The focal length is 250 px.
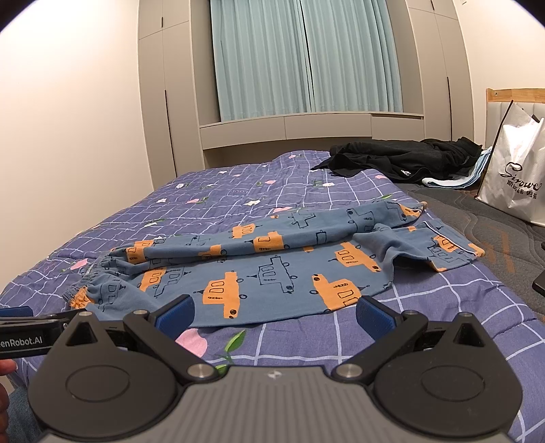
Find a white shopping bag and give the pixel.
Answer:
(515,178)

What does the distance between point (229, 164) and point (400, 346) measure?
219.1 cm

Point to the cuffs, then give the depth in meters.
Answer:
(449, 252), 0.313 meters

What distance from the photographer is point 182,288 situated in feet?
0.994

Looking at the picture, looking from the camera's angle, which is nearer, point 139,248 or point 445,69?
point 139,248

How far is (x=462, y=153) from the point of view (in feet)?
2.565

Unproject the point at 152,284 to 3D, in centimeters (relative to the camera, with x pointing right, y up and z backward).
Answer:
(-18.3, -7.1, -34.0)

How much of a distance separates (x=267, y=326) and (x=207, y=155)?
6.683 ft

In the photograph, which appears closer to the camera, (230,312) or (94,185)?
(230,312)

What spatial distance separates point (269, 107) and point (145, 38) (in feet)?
4.693

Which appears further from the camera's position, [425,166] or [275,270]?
[425,166]

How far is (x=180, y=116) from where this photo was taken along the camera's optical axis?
184.2 cm

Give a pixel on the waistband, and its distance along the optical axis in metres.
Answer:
(88, 280), 0.321 metres

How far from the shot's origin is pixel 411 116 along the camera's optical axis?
1674 millimetres

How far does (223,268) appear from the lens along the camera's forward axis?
344mm

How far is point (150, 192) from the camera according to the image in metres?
2.074

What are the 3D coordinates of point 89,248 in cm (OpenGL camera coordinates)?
(-46.2, -2.9, -50.2)

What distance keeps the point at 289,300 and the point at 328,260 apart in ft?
0.330

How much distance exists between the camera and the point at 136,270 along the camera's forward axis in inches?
14.69

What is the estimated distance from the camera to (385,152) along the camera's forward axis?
0.971 m
